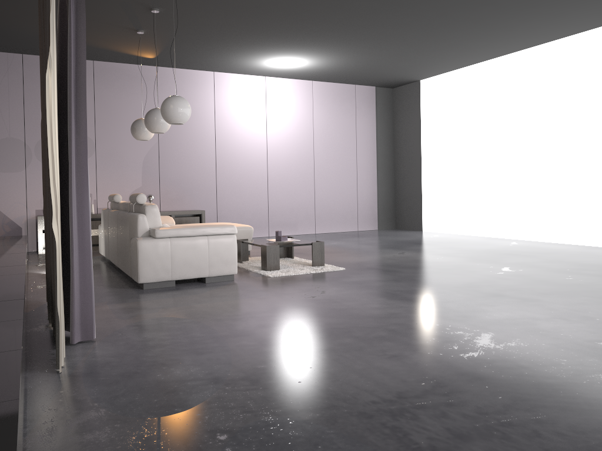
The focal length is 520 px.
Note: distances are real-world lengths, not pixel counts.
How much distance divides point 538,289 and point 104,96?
7.00 meters

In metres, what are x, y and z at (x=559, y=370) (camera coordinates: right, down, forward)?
(1.19, 0.78, 2.39)

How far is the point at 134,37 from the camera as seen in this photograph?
713 centimetres

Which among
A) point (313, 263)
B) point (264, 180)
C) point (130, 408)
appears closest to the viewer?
point (130, 408)

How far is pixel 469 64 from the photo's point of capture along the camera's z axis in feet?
29.7

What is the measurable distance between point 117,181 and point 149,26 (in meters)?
2.84

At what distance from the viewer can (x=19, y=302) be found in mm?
2697

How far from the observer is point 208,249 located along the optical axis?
4.85m

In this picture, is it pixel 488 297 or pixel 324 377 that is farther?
pixel 488 297

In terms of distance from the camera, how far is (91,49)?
7.69 meters

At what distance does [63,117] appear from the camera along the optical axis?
3345mm

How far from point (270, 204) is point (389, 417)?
7.93 meters

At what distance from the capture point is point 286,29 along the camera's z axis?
6.90 metres

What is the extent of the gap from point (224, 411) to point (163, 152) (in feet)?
24.0

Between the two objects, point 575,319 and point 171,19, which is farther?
point 171,19

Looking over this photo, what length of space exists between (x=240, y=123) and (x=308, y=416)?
26.0 ft

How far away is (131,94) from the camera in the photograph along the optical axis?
8.60 metres

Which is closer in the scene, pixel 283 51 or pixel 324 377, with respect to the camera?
pixel 324 377

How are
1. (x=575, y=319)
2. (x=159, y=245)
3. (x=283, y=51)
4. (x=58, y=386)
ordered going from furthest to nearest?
1. (x=283, y=51)
2. (x=159, y=245)
3. (x=575, y=319)
4. (x=58, y=386)

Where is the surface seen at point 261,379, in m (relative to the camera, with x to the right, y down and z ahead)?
(-0.18, 0.81, 2.35)

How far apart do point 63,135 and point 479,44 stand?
646cm

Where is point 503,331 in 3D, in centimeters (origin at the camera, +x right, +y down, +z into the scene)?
(119, 77, 305)

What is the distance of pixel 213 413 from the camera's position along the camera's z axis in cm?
200
